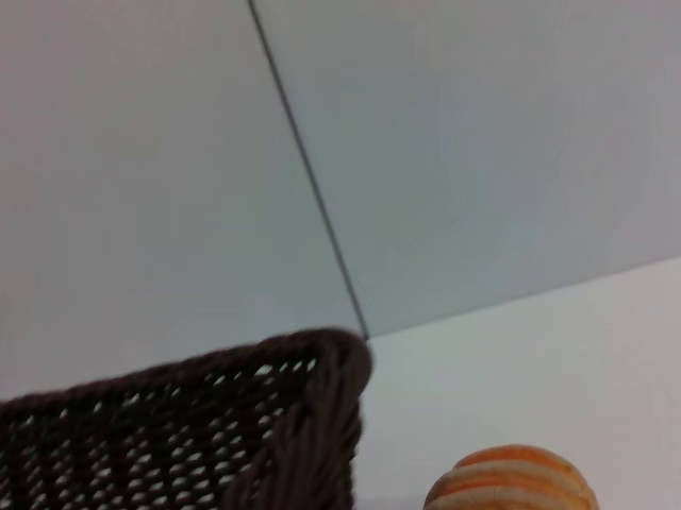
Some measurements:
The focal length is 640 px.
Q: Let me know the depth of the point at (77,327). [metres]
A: 0.687 metres.
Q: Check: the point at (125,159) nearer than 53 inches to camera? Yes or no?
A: Yes.
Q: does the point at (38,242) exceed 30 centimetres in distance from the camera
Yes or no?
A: Yes.
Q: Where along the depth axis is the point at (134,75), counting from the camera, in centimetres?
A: 58.0 centimetres.
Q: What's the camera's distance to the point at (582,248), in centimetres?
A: 61.2 centimetres.
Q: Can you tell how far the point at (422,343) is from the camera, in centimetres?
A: 63.6 centimetres.
